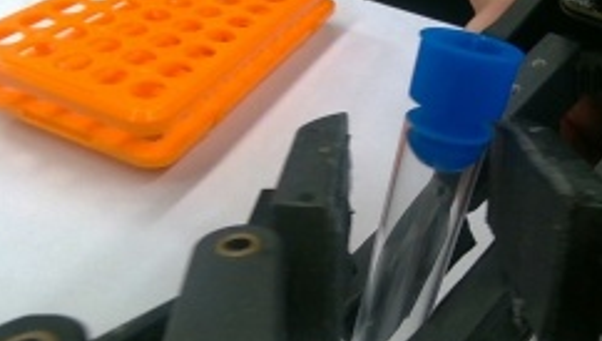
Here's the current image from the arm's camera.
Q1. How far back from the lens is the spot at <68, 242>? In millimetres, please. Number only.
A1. 263

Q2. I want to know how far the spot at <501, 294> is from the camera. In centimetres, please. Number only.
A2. 10.5

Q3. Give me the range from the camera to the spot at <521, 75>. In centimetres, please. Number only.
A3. 13.8

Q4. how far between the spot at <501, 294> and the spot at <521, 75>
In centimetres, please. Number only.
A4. 6.3

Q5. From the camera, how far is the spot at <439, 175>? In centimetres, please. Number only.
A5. 9.0

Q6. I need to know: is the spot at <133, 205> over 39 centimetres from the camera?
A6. No.

